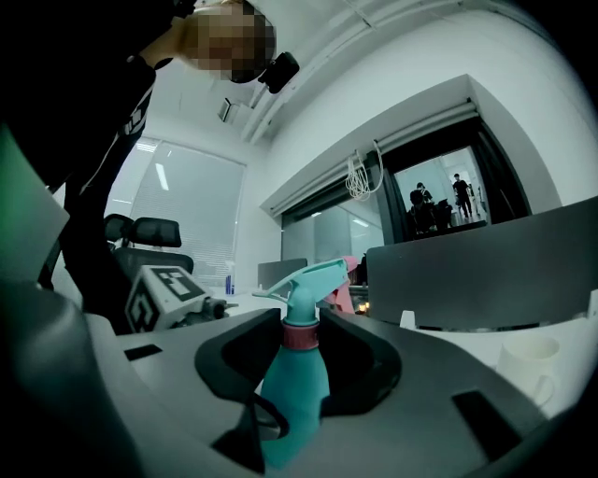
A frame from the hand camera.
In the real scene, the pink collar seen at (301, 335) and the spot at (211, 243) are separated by 1.63 m, point to point.
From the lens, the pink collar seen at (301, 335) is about 0.10 m away.
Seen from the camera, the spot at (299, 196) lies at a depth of 1.38 m.
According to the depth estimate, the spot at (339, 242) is 1.36 m from the camera.
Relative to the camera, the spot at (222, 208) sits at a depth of 1.51 m.
